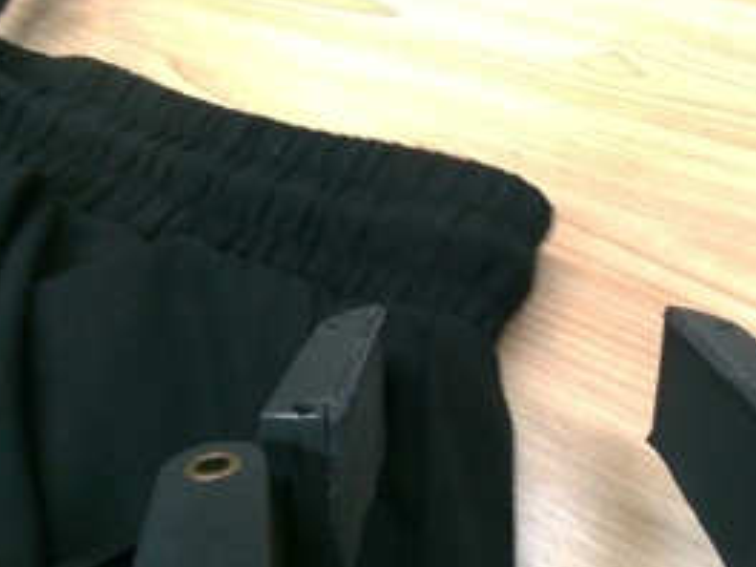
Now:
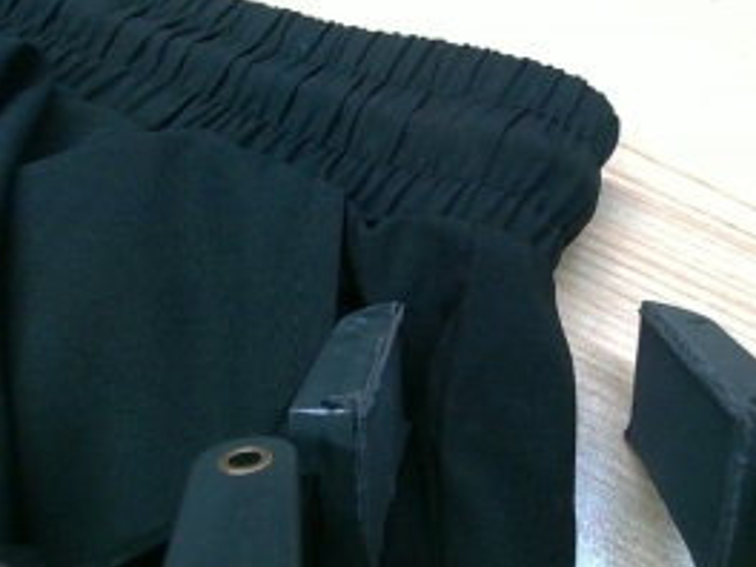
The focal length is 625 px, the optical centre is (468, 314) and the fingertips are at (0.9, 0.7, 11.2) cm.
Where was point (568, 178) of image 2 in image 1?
[507, 264]
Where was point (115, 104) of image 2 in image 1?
[113, 213]
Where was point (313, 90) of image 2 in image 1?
[285, 191]
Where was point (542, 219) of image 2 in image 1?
[486, 300]
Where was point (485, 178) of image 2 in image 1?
[436, 267]
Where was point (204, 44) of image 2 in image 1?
[188, 152]
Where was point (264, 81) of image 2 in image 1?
[243, 185]
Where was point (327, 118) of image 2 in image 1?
[299, 217]
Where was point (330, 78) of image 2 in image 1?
[300, 180]
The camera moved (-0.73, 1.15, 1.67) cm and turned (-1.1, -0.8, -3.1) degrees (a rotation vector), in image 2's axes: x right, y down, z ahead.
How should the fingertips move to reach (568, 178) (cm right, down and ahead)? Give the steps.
In image 1: (507, 264)
Lens distortion: small
Corrected for the turn = (507, 264) rotated by (1.1, 0.8, 3.1) degrees = (519, 254)
Parallax in y = 254 - 178 = 76 px
Pixels from centre = 254 - 314 = -60 px
Depth = (focal length · move down - pixels from centre · move ahead) / parallax = (625 · 1.15 - (-60) · 1.67) / 76 = (718.75 - (-100.2)) / 76 = 818.95 / 76 = 10.8 cm
Right of the camera = (x - centre x) · depth / focal length = (568 - 468) · 10.8 / 625 = 1.7 cm
Down from the camera = (y - centre y) · depth / focal length = (178 - 314) · 10.8 / 625 = -2.4 cm
Offset = (right, down, depth) - fingertips = (1.7, -2.4, 10.8) - (0.9, 0.7, 11.2) = (0.8, -3.1, -0.4) cm
Between the fingers? no
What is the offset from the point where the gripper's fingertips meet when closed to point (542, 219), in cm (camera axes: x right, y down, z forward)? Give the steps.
In image 1: (486, 300)
Lens distortion: small
Corrected for the turn = (486, 300) rotated by (1.1, 0.8, 3.1) degrees = (496, 289)
Parallax in y = 289 - 219 = 70 px
Pixels from centre = 289 - 314 = -25 px
Depth = (focal length · move down - pixels from centre · move ahead) / parallax = (625 · 1.15 - (-25) · 1.67) / 70 = (718.75 - (-41.75)) / 70 = 760.5 / 70 = 10.9 cm
Right of the camera = (x - centre x) · depth / focal length = (542 - 468) · 10.9 / 625 = 1.3 cm
Down from the camera = (y - centre y) · depth / focal length = (219 - 314) · 10.9 / 625 = -1.7 cm
Offset = (right, down, depth) - fingertips = (1.3, -1.7, 10.9) - (0.9, 0.7, 11.2) = (0.4, -2.4, -0.3) cm
Between the fingers? no
